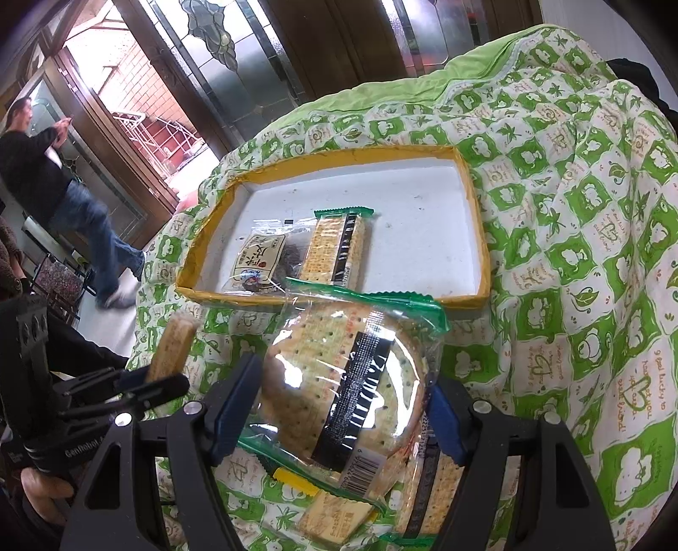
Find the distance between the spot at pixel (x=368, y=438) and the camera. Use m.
The depth is 0.085 m.

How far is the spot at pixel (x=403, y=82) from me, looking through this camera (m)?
Around 0.430 m.

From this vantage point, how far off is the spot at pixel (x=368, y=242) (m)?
Roughly 0.248 m.

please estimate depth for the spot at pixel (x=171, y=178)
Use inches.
105.6 in.

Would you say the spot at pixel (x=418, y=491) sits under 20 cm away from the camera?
Yes

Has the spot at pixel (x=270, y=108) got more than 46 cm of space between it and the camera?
Yes

